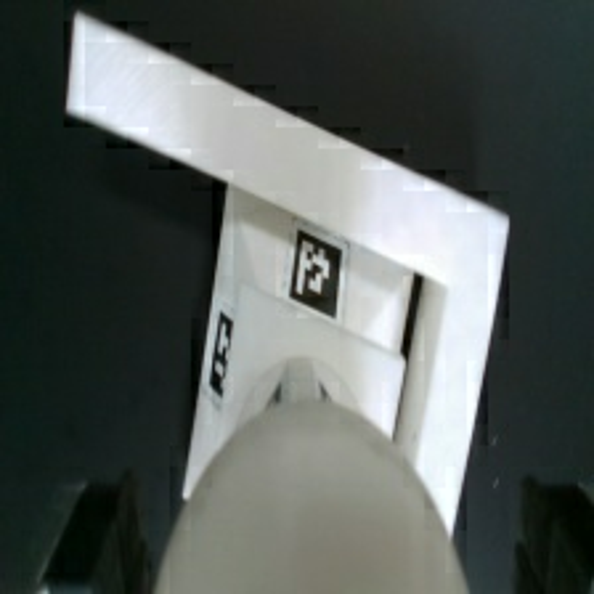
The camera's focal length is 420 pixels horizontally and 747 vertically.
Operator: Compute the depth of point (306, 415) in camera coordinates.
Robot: ~8.0 cm
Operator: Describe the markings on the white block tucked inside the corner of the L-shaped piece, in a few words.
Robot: Black-and-white square marker tags
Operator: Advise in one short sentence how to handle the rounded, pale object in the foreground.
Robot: Grip it gently but firmly so its smooth, curved surface doesn't slip.
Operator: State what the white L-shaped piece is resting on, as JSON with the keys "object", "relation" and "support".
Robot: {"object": "white L-shaped piece", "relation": "on", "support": "dark surface"}
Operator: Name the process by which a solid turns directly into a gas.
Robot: Sublimation
